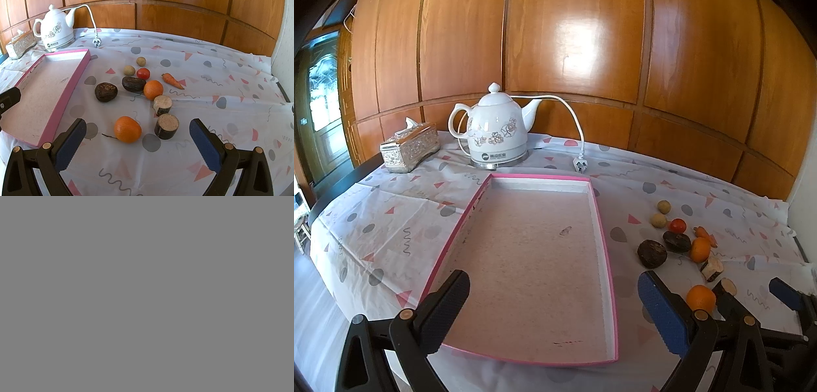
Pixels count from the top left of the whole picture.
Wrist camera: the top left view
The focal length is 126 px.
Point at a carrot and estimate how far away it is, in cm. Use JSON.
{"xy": [172, 80], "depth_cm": 28.2}
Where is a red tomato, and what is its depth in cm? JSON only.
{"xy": [143, 73], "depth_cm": 28.5}
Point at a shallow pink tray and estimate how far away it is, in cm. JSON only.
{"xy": [72, 82], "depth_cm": 24.6}
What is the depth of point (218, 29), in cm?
42.1
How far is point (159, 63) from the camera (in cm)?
35.2
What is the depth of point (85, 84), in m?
0.268
